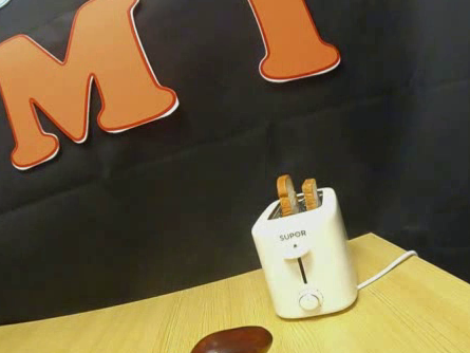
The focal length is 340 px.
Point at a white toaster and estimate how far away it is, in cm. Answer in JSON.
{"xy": [305, 253], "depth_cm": 39.9}
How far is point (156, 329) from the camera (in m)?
0.514
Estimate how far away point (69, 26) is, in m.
0.514
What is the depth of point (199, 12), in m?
0.501
